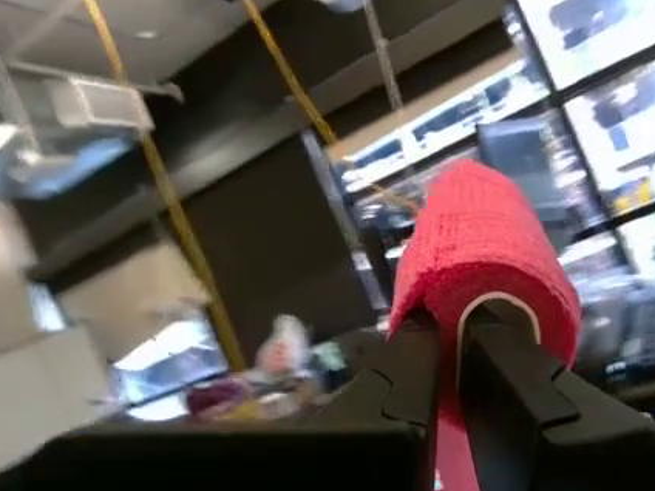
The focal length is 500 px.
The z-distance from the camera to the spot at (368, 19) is 337.2 cm.
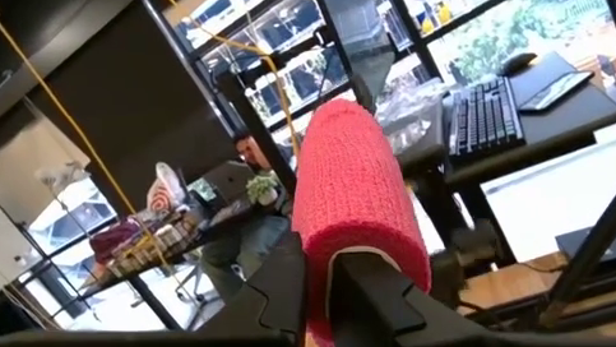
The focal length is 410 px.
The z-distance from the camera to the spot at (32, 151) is 427.6 cm.
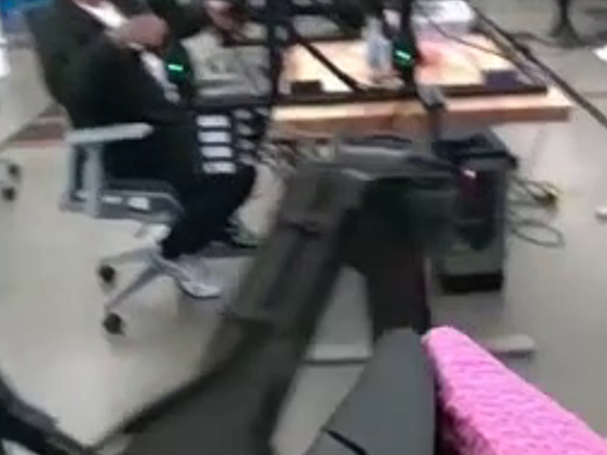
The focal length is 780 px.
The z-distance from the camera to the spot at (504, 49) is 248.8 cm.
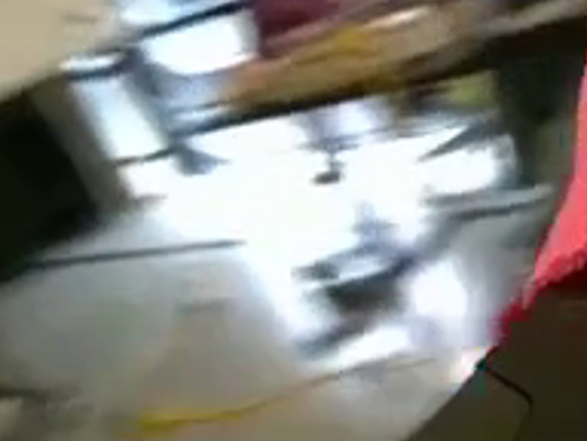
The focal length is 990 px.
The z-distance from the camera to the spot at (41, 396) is 412.6 cm.
